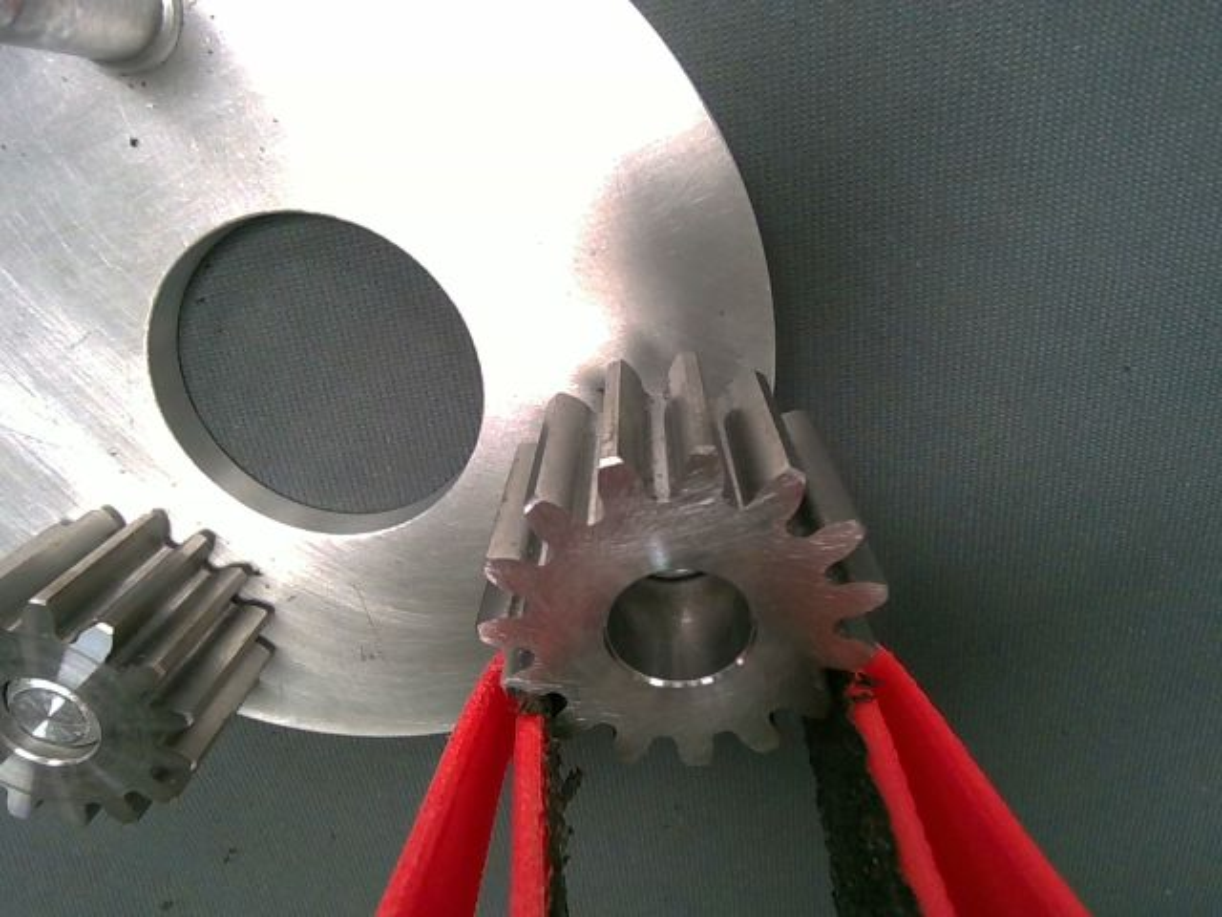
Let's figure out how wide the gear at 676,591 is.
Answer:
3.7 centimeters.
How far apart are the silver disc at 531,148 and the gear at 676,591 in real space, point to point?
Answer:
6.0 centimeters.
